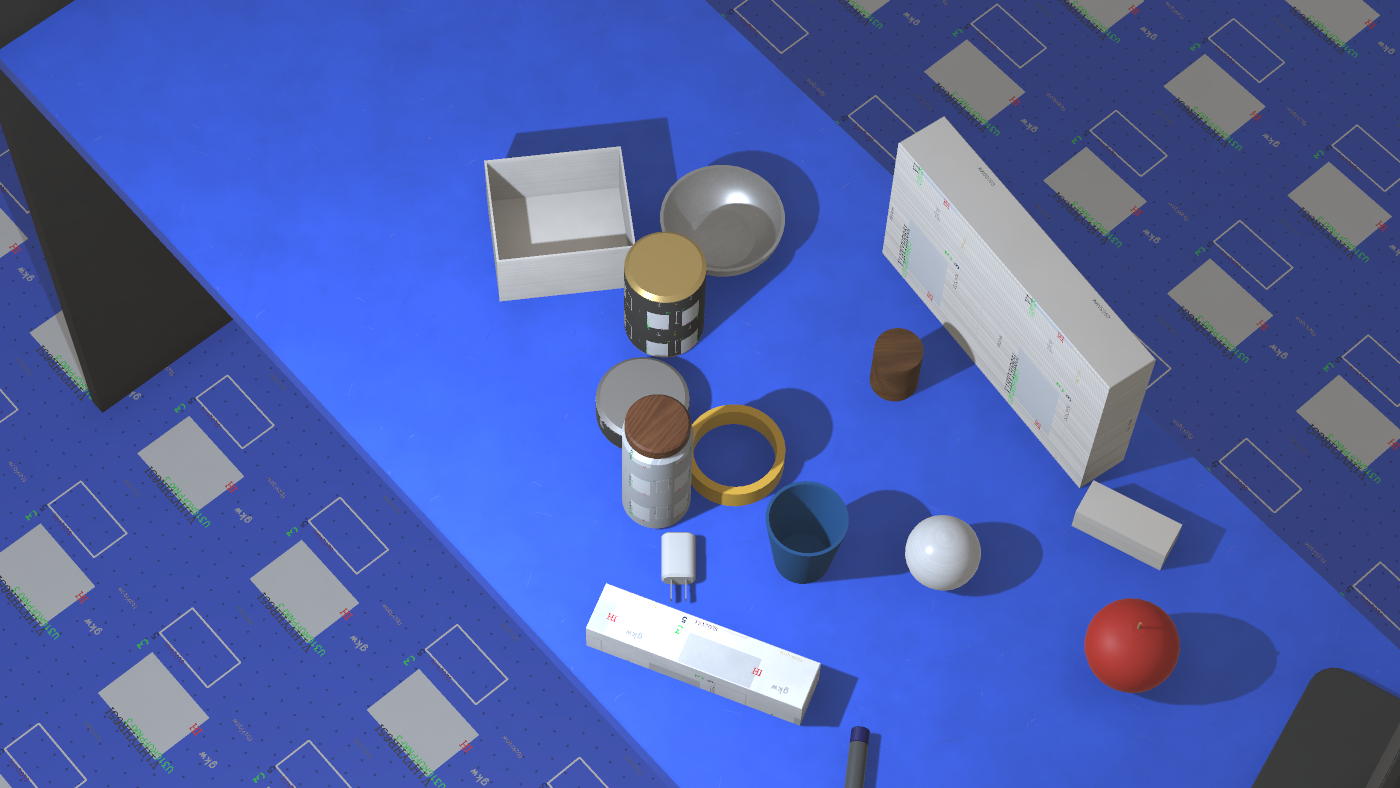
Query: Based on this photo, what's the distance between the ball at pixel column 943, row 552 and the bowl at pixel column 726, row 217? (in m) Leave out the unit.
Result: 0.42
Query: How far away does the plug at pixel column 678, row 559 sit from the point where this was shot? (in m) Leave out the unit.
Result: 2.67
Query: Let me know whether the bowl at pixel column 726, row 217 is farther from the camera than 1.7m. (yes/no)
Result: Yes.
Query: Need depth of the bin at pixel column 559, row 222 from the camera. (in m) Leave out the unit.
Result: 2.85
